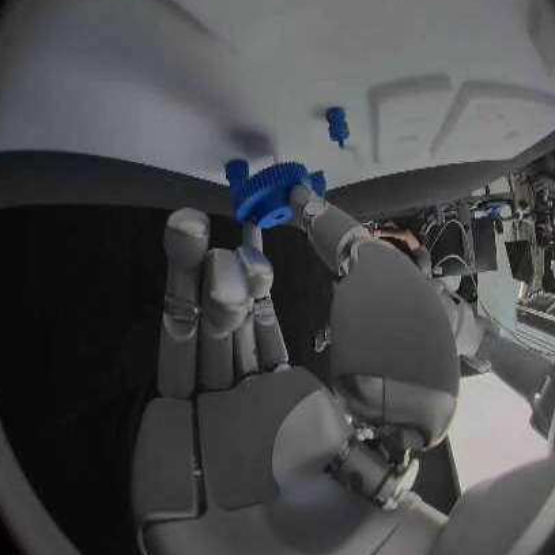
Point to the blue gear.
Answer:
[272, 195]

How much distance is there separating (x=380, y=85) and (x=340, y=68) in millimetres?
29

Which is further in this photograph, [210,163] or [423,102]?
[210,163]

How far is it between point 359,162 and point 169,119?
0.187 metres

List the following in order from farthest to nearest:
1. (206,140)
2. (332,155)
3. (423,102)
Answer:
(332,155) → (206,140) → (423,102)

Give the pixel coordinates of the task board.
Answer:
(309,33)

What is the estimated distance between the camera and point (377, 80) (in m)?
0.070

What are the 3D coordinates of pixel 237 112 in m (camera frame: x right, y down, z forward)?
(-0.026, -0.081, 0.094)

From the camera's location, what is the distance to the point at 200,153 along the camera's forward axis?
128mm

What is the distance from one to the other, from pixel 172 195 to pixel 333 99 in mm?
206

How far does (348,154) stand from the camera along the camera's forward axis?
15.9cm

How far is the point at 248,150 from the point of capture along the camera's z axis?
5.46 inches

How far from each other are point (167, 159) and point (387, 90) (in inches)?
6.48

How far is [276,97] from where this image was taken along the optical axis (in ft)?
0.283

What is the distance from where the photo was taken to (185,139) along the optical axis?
0.352 feet

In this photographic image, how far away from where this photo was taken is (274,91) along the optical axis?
82 mm

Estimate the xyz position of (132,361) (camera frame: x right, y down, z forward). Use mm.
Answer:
(-378, 179, 380)

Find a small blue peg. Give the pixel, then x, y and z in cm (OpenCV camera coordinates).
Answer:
[338,123], at (3.8, -8.0, 9.7)

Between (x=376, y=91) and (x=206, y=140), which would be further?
(x=206, y=140)

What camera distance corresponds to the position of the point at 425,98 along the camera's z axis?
67 mm
